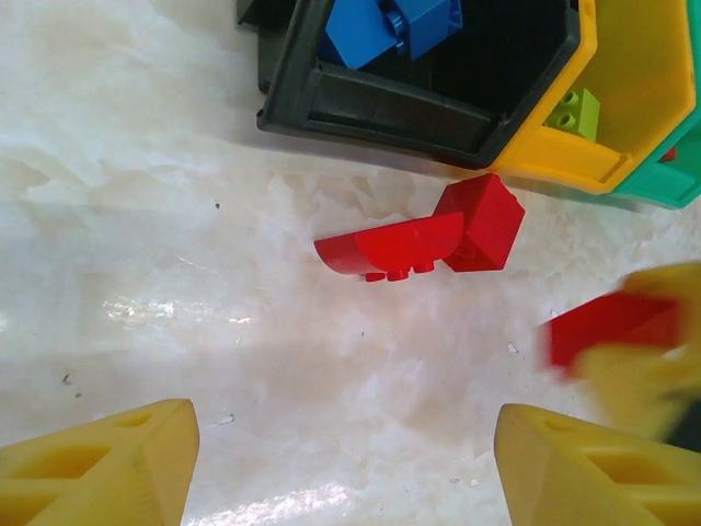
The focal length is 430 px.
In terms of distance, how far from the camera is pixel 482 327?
25.2cm

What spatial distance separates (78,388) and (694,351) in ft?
0.77

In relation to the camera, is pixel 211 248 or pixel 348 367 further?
pixel 348 367

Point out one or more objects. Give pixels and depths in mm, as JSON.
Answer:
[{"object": "curved red brick", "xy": [389, 244], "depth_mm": 177}, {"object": "squarer red brick", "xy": [482, 223], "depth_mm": 209}]

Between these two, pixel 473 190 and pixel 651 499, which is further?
pixel 473 190

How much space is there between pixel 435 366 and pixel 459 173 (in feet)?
0.36

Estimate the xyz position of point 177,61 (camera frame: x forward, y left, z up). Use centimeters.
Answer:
(16.5, 6.4, 7.9)

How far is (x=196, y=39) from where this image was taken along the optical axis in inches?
6.68

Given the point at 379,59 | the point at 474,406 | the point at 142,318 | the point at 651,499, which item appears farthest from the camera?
the point at 474,406

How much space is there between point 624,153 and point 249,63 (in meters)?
0.23

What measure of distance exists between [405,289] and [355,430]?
73mm

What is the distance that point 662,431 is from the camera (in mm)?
127

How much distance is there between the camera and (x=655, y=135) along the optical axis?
252 millimetres

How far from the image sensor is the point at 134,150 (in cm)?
15.5

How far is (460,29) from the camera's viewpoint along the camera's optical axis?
21.1cm

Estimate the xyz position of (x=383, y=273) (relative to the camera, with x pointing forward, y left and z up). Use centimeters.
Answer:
(19.7, -1.9, -0.3)

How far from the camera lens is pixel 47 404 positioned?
0.449 ft

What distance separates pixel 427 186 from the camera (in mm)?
234
